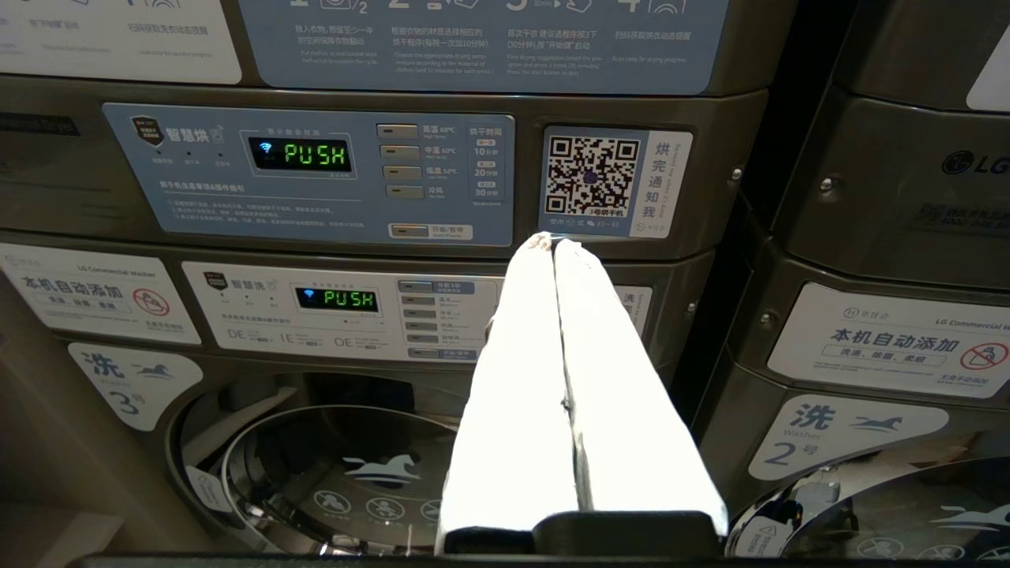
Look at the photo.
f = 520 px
Is the width of the QR-code sticker too great for fingers that open to 0.1 meters?
Nope.
From the camera's point of view, does the white tag need to move closer or farther to get to the white horse logo?
Farther.
Looking at the white horse logo, would the QR-code sticker have to come closer to the camera or go farther from it to end up there?
Farther.
